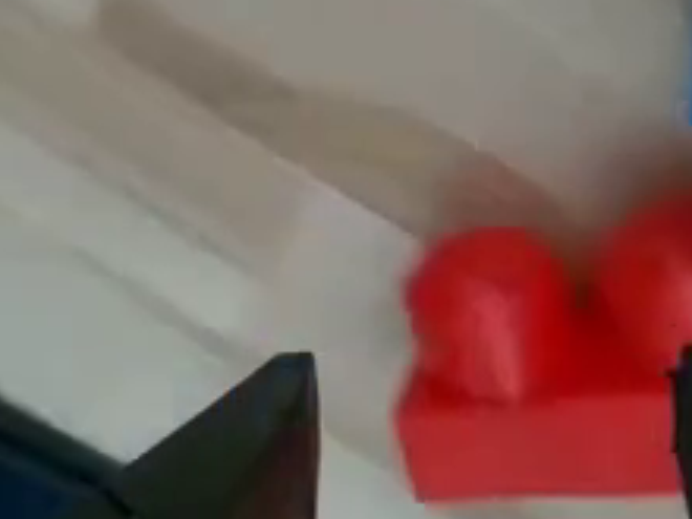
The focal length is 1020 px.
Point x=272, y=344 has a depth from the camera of 20.4 cm.
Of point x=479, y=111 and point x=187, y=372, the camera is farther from point x=187, y=372.
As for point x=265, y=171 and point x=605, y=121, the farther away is point x=265, y=171.
